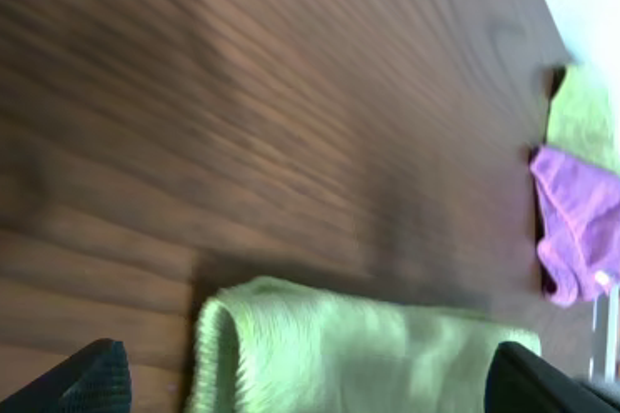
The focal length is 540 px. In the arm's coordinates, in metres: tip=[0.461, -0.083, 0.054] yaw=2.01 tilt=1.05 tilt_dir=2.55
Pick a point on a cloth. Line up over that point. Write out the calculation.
Cloth: at (340, 377)
Spot straight below the gripper: (80, 313)
Error right in the image: about 0.094 m
Error up in the image: about -0.040 m
Image right, in the arm's axes = (cos(yaw), sin(yaw)) = (cos(2.01), sin(2.01)) = (-0.425, 0.905)
Image up, in the arm's axes = (-sin(yaw), cos(yaw)) = (-0.905, -0.425)
Move = error right * image right + error up * image up = 0.094 * (-0.425, 0.905) + (-0.040) * (-0.905, -0.425) = (-0.004, 0.102) m
Goal = tip + move = (0.461, -0.083) + (-0.004, 0.102) = (0.457, 0.019) m
Length of the move = sqrt((-0.004)^2 + 0.102^2) = 0.102 m
Already lined up (within 0.02 m)? 0.102 >= 0.02, so no
